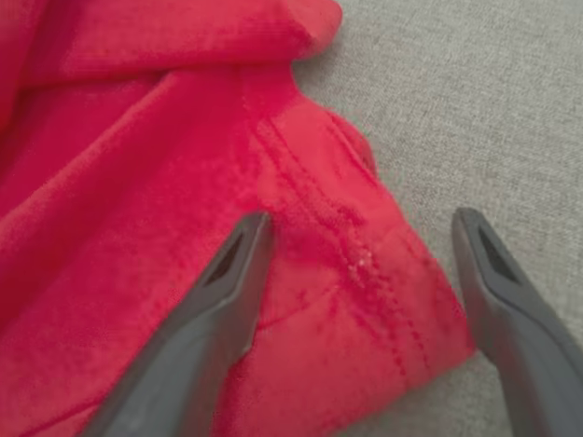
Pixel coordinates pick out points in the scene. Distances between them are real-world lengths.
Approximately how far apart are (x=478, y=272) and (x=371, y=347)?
0.100ft

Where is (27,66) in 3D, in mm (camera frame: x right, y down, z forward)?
(-72, -42, 139)

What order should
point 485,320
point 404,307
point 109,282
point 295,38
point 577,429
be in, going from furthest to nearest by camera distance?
1. point 295,38
2. point 109,282
3. point 404,307
4. point 485,320
5. point 577,429

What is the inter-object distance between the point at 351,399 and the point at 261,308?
29mm

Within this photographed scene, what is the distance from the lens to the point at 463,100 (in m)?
0.140

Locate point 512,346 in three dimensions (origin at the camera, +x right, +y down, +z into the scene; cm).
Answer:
(3.7, 2.1, 7.0)

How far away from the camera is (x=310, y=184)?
0.408ft

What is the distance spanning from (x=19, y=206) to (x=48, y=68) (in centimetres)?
4.2

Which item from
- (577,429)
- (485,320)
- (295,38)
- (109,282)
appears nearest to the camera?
(577,429)

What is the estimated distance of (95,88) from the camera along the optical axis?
0.147 m

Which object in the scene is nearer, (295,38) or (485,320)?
(485,320)

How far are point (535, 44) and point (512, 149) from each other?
0.056 m

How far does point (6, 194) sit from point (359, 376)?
10.8 cm

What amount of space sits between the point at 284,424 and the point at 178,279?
0.151ft

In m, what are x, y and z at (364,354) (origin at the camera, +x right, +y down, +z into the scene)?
(0.016, 0.030, 0.100)

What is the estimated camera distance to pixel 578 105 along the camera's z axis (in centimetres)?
13.0

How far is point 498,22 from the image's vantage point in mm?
162

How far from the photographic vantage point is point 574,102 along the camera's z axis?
0.131m

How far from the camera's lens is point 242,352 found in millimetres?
95

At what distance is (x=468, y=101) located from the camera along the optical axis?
5.48 inches

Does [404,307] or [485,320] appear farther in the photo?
[404,307]

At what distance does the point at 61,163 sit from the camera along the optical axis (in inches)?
5.48
